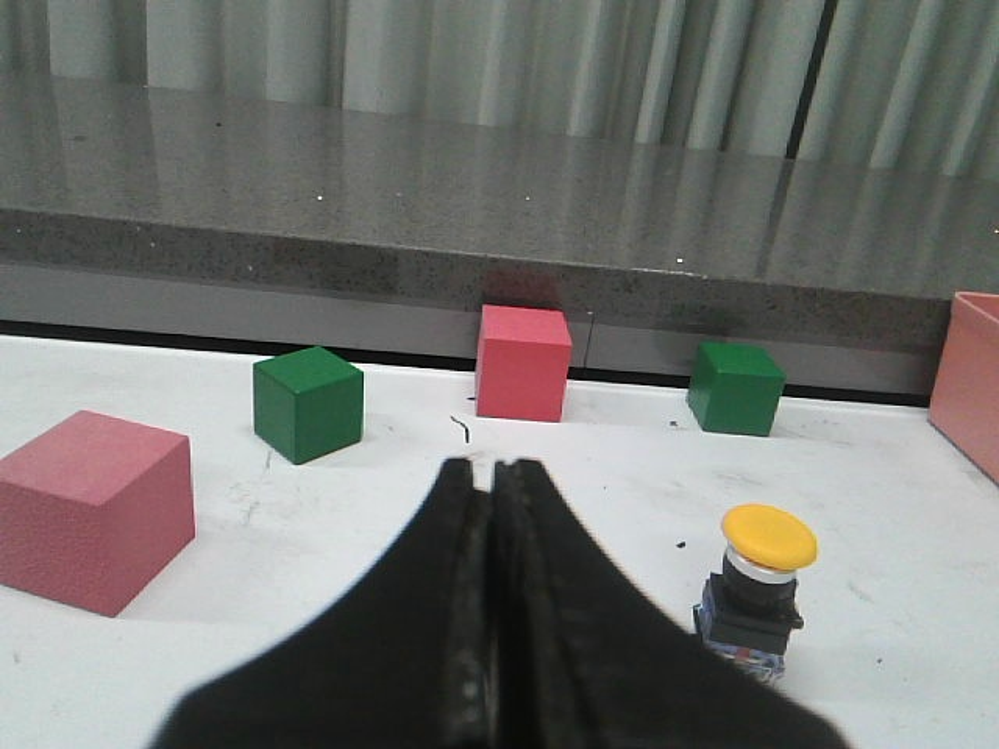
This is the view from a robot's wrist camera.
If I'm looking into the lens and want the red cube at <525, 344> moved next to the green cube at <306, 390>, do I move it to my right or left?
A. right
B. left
A
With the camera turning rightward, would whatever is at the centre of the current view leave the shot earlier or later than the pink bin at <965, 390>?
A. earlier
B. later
A
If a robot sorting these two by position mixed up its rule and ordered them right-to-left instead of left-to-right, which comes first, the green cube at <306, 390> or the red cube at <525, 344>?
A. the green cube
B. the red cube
B
